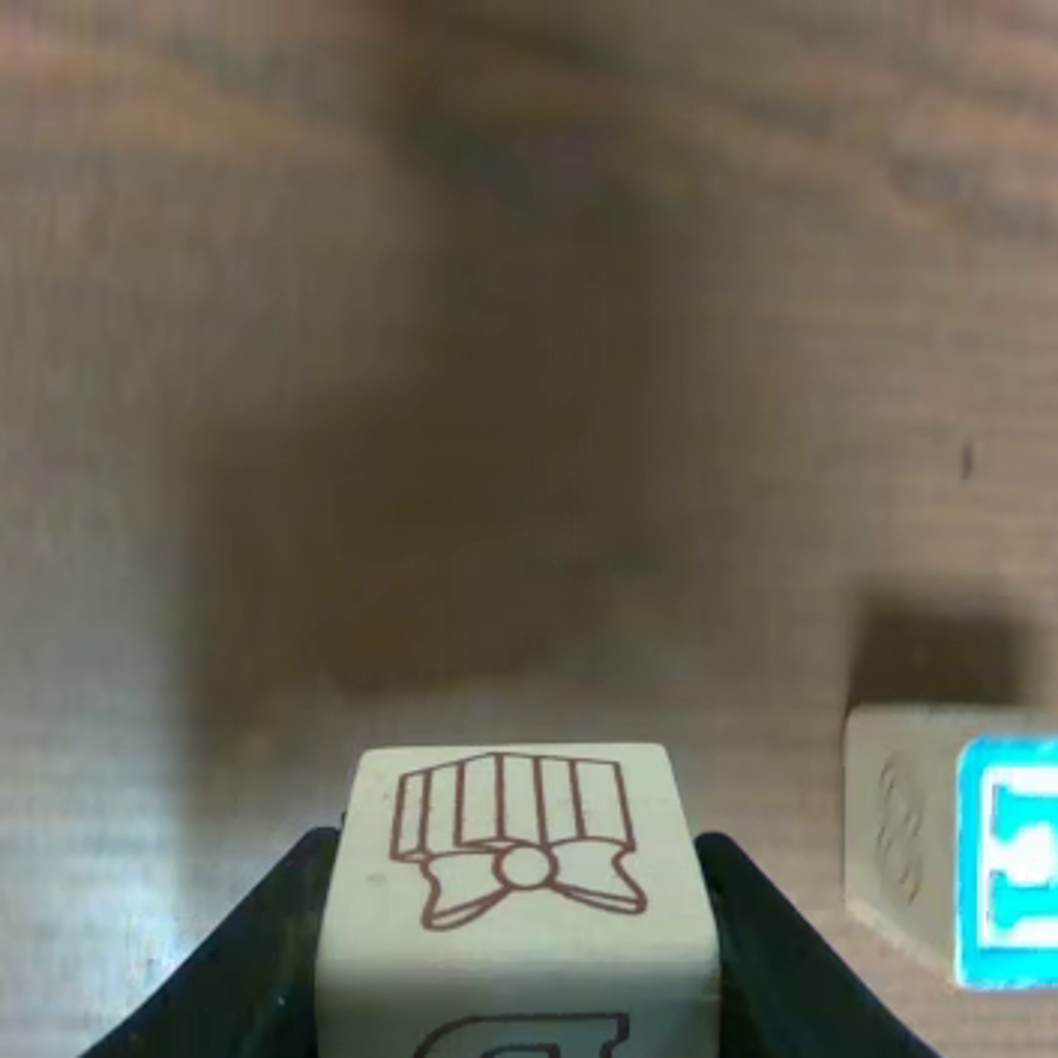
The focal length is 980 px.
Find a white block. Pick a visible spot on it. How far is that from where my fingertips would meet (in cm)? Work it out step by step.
Where the fingertips would meet: at (506, 886), depth ~ 9.5 cm
White block: at (520, 960), depth ~ 7.1 cm
Forward = object depth - fingertip depth = 7.1 - 9.5 = -2.4 cm
Right of the fingertips ~ 0.1 cm
Down from the fingertips ~ -0.3 cm
Distance = sqrt(forward**2 + right**2 + down**2) = sqrt((-2.4)**2 + 0.1**2 + (-0.3)**2) = 2.4 cm
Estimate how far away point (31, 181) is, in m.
0.13
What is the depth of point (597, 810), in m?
0.09
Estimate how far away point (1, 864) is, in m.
0.13
